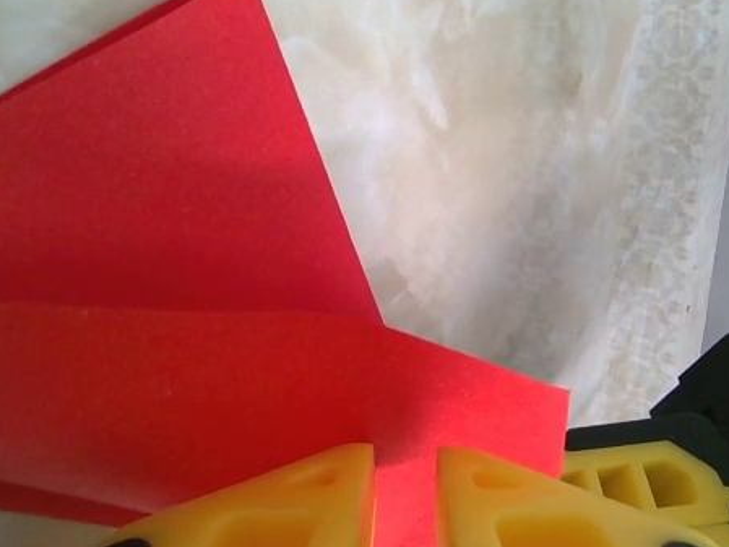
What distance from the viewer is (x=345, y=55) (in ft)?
0.352

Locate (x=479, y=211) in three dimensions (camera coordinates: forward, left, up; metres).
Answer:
(0.159, -0.029, 0.016)

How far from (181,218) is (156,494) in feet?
0.112

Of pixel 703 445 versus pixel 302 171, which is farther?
pixel 703 445

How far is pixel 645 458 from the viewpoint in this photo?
0.134 metres

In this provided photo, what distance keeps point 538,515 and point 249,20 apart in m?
0.073

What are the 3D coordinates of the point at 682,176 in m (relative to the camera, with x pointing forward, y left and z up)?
(0.359, -0.186, 0.057)

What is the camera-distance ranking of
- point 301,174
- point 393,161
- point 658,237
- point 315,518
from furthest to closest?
point 658,237
point 393,161
point 301,174
point 315,518

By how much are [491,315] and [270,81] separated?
105mm

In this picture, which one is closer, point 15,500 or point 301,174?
point 15,500

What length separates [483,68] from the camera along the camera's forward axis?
0.146m

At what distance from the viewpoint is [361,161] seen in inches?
4.59

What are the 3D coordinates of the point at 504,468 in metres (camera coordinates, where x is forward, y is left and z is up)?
(0.082, -0.018, -0.025)

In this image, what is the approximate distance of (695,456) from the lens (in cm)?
13.4

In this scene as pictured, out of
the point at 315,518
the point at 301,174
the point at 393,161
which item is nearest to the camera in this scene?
the point at 315,518

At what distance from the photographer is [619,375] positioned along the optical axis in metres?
0.315

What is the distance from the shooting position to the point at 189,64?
0.266 ft

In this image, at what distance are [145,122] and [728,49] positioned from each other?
448 mm

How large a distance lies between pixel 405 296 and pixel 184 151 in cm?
6.7

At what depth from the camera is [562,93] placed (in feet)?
0.620

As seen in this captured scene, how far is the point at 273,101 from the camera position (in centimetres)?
9.4

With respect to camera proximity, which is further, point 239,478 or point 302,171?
point 302,171

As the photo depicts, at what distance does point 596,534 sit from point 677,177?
1.074 ft
